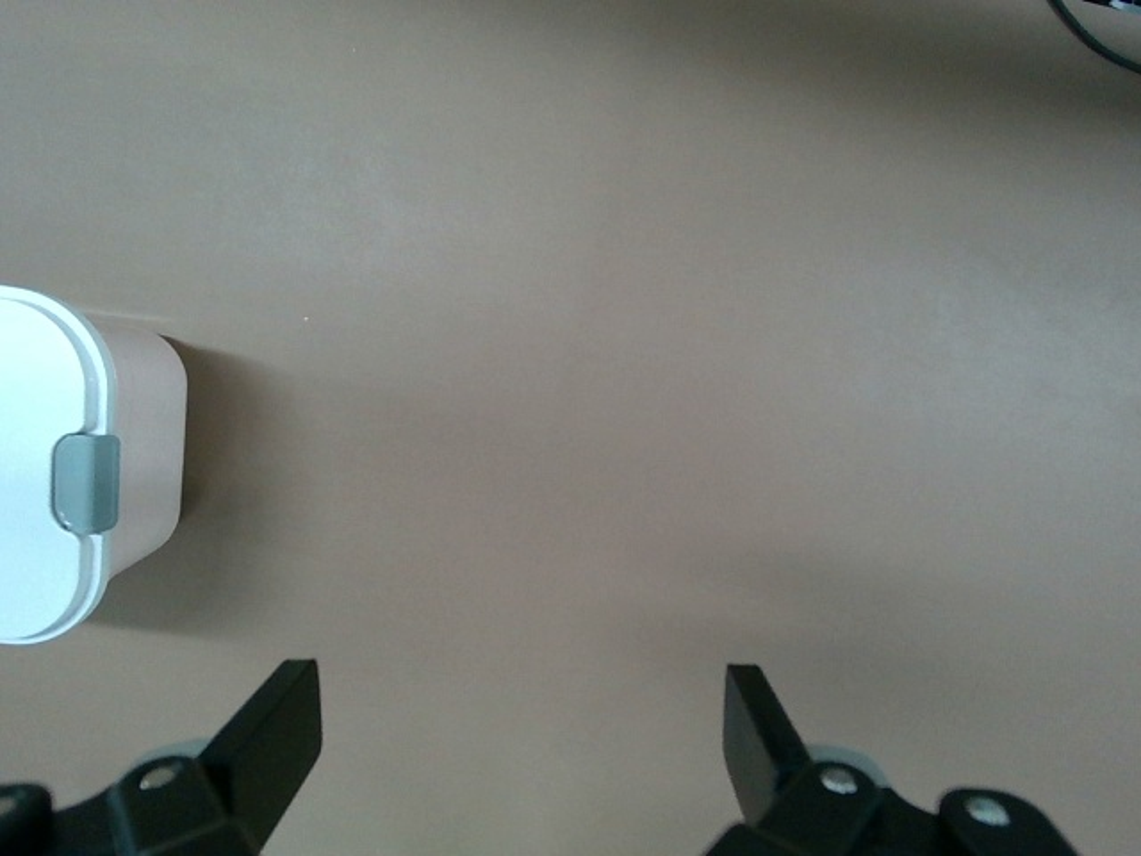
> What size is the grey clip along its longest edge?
approximately 2.6 inches
